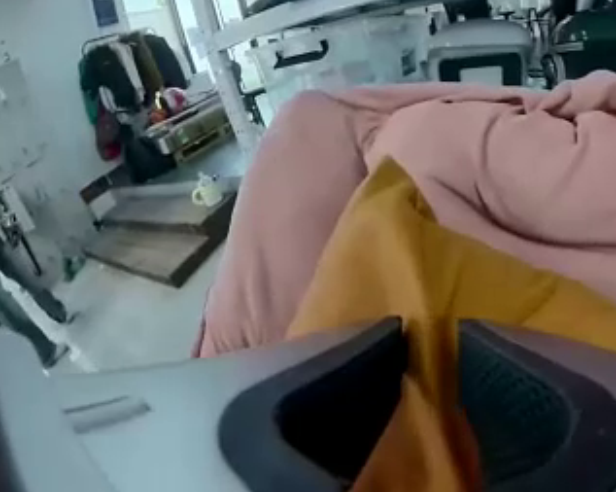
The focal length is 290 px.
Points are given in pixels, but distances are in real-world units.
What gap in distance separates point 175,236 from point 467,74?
200.4cm

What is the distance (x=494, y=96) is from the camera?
17.6cm

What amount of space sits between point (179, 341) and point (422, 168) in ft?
5.20

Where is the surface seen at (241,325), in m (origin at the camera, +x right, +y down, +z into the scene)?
(-0.065, 0.076, 0.304)

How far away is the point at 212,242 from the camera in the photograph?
195.7 cm

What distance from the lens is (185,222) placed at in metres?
2.01

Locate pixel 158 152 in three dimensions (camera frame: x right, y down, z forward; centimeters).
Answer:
(-151.6, -82.8, 291.9)

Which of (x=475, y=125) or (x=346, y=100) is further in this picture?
(x=346, y=100)

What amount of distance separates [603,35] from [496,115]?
0.66 meters

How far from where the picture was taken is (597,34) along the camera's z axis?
0.33 m

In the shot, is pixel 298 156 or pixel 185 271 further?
pixel 185 271

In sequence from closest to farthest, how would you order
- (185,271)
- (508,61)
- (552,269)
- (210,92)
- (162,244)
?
1. (552,269)
2. (508,61)
3. (185,271)
4. (162,244)
5. (210,92)

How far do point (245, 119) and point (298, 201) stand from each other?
26.76 inches

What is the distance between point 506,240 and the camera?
0.17 metres

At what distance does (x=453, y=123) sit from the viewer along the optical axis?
0.626 feet

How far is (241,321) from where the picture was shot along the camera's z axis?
0.30 metres

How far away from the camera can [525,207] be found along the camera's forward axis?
0.503 feet

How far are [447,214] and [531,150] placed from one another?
81mm

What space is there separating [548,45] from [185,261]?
1.99 meters

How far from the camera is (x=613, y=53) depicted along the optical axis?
1.076 feet

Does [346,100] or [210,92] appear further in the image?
[210,92]

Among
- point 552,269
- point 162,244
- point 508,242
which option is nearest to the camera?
point 552,269

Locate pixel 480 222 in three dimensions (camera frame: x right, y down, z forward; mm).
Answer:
(124, -13, 190)
